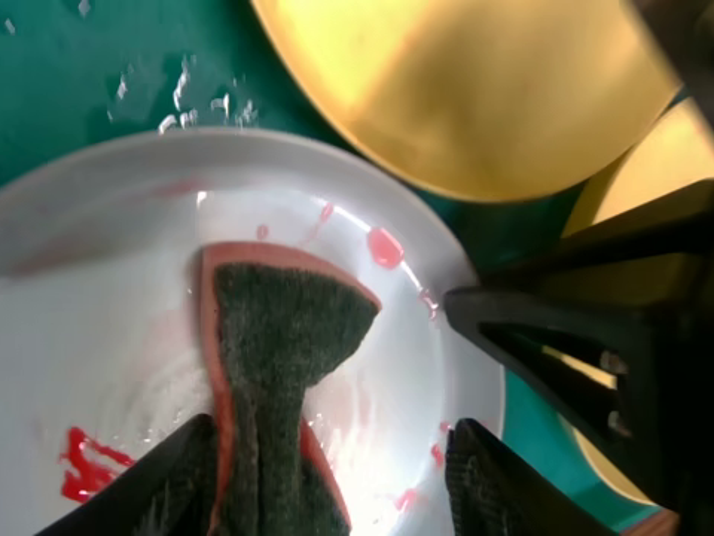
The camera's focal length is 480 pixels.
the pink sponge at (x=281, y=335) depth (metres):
0.13
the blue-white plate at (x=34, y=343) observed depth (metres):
0.13
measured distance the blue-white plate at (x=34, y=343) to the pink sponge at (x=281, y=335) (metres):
0.07
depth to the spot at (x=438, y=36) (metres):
0.16
